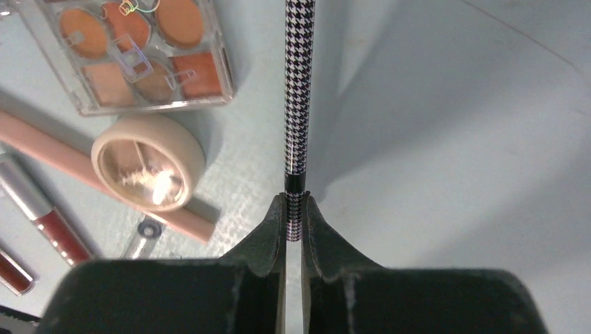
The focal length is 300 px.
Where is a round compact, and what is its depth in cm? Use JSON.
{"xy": [148, 160], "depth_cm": 14.1}
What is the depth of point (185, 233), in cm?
17.3
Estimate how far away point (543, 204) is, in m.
0.150
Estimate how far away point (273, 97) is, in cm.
13.0
